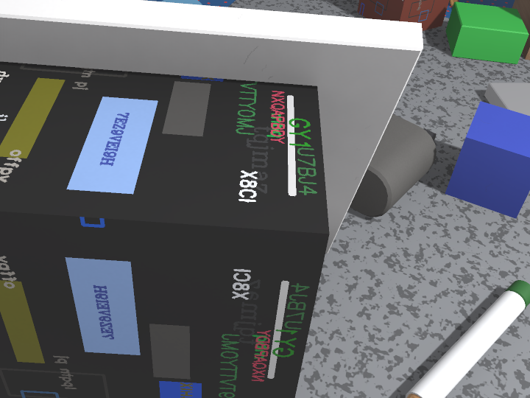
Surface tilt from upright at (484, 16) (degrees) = 90
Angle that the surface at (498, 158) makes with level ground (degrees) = 90
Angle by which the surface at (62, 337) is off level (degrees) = 90
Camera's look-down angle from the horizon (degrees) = 42
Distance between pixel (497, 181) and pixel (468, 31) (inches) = 5
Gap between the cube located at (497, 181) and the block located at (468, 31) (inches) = 4
